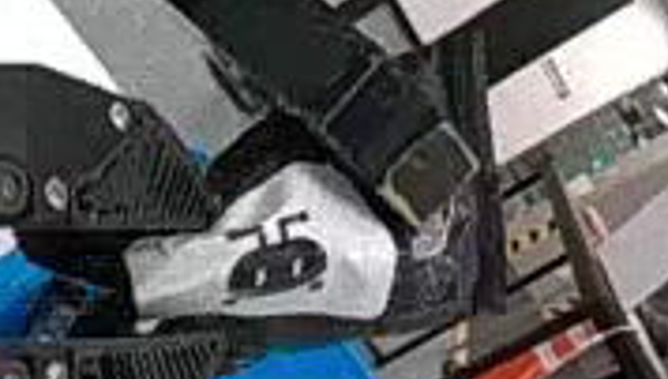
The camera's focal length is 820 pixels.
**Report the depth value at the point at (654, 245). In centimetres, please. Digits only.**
168.5

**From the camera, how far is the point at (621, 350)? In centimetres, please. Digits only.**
164.3

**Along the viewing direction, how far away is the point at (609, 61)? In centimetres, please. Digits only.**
706.3

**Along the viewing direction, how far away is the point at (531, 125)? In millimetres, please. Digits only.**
7218

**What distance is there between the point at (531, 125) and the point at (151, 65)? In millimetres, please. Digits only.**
4937

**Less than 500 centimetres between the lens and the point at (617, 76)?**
Nope

